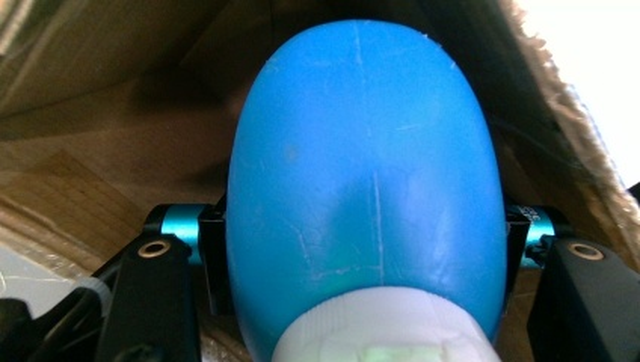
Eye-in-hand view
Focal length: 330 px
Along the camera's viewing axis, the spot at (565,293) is 0.067 m out.
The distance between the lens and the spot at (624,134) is 0.245 m.
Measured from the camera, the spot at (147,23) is 0.103 m away.
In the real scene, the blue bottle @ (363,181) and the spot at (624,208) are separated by 0.059 m, point to point.
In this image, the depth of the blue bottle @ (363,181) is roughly 0.069 m.
